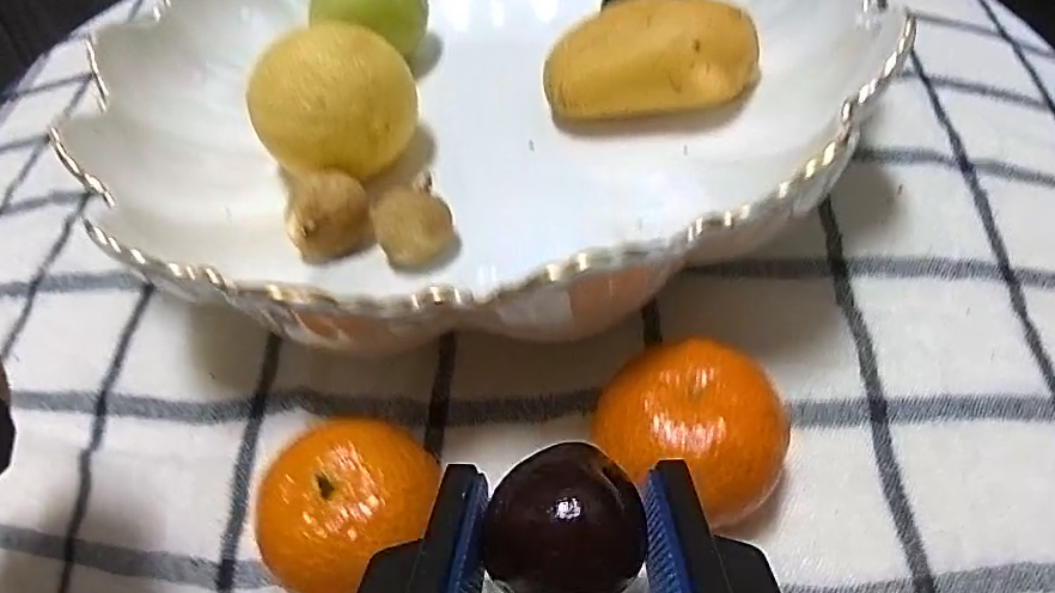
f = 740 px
the small brown fruit seen at (328, 215) measured width = 0.027 m
which farther the orange seen at (355, 484) or the white scalloped bowl = the white scalloped bowl
the small brown fruit seen at (328, 215) or the checked cloth seen at (1013, 463) farther away = the small brown fruit
